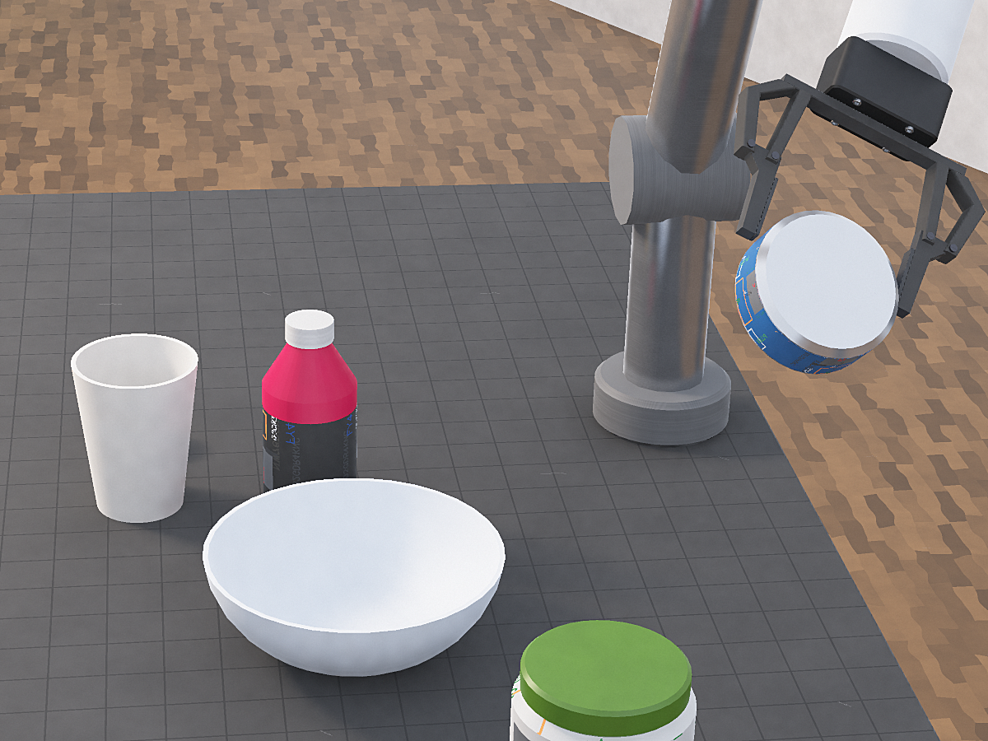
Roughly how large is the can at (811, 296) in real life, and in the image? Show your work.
True size ≈ 8.8 cm
Opposite edges: (754, 342), (878, 243)
Size in the image = √((878 - 754)² + (342 - 243)²) = 159 px
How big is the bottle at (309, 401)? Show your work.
True size ≈ 10.7 cm
Opposite edges: (309, 309), (309, 481)
Size in the image = 481 - 309 = 172 px
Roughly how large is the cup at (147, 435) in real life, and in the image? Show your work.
True size ≈ 12.1 cm
Opposite edges: (129, 334), (162, 517)
Size in the image = √((162 - 129)² + (517 - 334)²) = 186 px
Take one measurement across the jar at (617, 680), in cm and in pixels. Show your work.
True size ≈ 8.3 cm
Opposite edges: (516, 680), (691, 680)
Size in the image = 691 - 516 = 175 px
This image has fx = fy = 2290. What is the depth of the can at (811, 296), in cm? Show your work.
Distance from the camera = focal length × true size / size in the image = 2290 × 8.8 / 159 = 126.7 cm
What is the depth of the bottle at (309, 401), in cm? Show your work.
Distance from the camera = focal length × true size / size in the image = 2290 × 10.7 / 172 = 142.5 cm
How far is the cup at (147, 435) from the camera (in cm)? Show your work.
Distance from the camera = focal length × true size / size in the image = 2290 × 12.1 / 186 = 149.0 cm
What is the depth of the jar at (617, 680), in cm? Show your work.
Distance from the camera = focal length × true size / size in the image = 2290 × 8.3 / 175 = 108.6 cm
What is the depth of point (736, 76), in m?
1.451
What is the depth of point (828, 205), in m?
3.857
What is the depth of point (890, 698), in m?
1.318
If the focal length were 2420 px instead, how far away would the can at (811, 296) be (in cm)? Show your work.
Distance from the camera = focal length × true size / size in the image = 2420 × 8.8 / 159 = 133.9 cm
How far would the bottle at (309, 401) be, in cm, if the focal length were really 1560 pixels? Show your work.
Distance from the camera = focal length × true size / size in the image = 1560 × 10.7 / 172 = 97.0 cm
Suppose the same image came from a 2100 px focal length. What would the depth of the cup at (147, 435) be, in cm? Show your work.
Distance from the camera = focal length × true size / size in the image = 2100 × 12.1 / 186 = 136.6 cm
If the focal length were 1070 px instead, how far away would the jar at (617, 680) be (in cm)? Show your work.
Distance from the camera = focal length × true size / size in the image = 1070 × 8.3 / 175 = 50.7 cm
